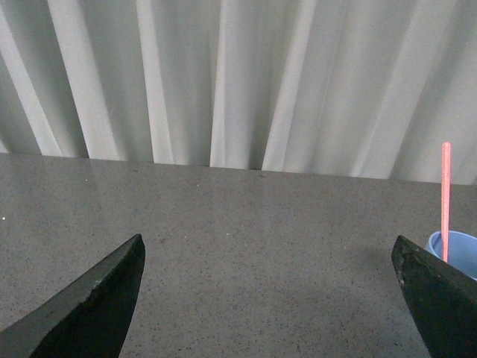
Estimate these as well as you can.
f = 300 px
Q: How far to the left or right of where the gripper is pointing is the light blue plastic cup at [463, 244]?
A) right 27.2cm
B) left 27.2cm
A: A) right 27.2cm
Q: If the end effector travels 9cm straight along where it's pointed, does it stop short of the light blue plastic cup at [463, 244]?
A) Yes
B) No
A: A) Yes
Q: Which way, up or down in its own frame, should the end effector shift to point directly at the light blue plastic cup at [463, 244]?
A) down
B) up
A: A) down
